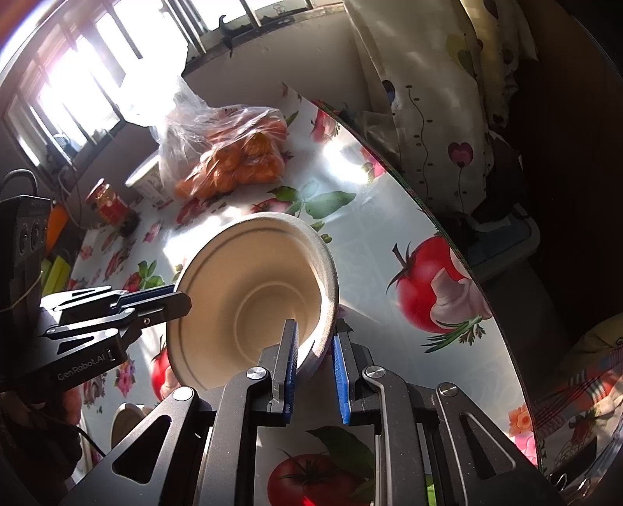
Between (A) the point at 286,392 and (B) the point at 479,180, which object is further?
(B) the point at 479,180

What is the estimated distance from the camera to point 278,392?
0.241 feet

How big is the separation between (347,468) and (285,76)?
657 mm

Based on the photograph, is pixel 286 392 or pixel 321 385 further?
pixel 321 385

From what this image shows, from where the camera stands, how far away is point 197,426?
61mm

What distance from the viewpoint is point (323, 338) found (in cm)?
10.8

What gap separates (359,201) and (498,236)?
0.48 meters

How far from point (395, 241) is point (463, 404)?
13.6 cm

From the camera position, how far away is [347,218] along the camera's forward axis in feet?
0.69

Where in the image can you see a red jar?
(107, 202)

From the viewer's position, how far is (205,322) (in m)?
0.17

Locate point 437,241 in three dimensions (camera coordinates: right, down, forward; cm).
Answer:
(8.8, -1.7, 15.0)

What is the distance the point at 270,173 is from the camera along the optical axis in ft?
0.90

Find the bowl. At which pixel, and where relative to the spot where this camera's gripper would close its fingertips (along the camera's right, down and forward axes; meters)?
[253,296], offset (-0.047, -0.011, 0.057)

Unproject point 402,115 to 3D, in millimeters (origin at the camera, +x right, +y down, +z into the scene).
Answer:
(142, -234, 302)

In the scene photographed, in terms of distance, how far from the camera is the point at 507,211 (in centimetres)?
42.3

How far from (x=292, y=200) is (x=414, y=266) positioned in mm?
150

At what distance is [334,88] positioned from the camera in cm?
47.1
